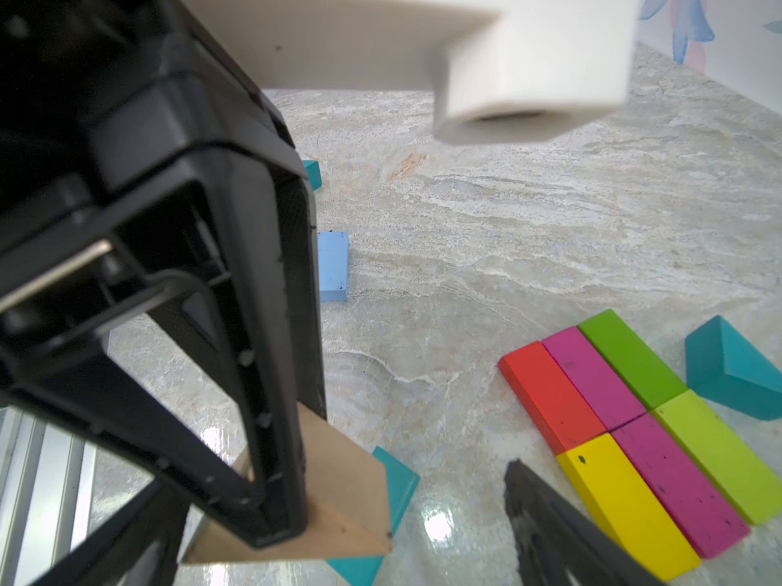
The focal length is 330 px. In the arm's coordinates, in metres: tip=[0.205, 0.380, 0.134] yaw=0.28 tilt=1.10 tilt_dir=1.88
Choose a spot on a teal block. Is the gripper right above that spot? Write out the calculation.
Teal block: pixel (731, 374)
Spot straight below the gripper: (354, 479)
Gap right in the picture ≈ 0.216 m
Gap up in the picture ≈ 0.065 m
Picture right, in the arm's axes = (cos(yaw), sin(yaw)) = (cos(0.28), sin(0.28)) = (0.961, 0.276)
Picture up, in the arm's axes = (-sin(yaw), cos(yaw)) = (-0.276, 0.961)
Move = gap right × picture right + gap up × picture up = 0.216 × (0.961, 0.276) + 0.065 × (-0.276, 0.961) = (0.190, 0.122) m
New position = tip + move = (0.205, 0.380) + (0.190, 0.122) = (0.395, 0.502) m
Distance to move = √(0.190² + 0.122²) = 0.226 m
Lined up (within 0.02 m)? 0.226 ≥ 0.02, so no
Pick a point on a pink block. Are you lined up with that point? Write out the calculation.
Pink block: pixel (711, 525)
Spot straight below the gripper: (354, 479)
Gap right in the picture ≈ 0.177 m
Gap up in the picture ≈ -0.004 m
Picture right, in the arm's axes = (cos(yaw), sin(yaw)) = (cos(0.28), sin(0.28)) = (0.961, 0.276)
Picture up, in the arm's axes = (-sin(yaw), cos(yaw)) = (-0.276, 0.961)
Move = gap right × picture right + gap up × picture up = 0.177 × (0.961, 0.276) + (-0.004) × (-0.276, 0.961) = (0.171, 0.045) m
New position = tip + move = (0.205, 0.380) + (0.171, 0.045) = (0.376, 0.425) m
Distance to move = √(0.171² + 0.045²) = 0.177 m
Lined up (within 0.02 m)? 0.177 ≥ 0.02, so no
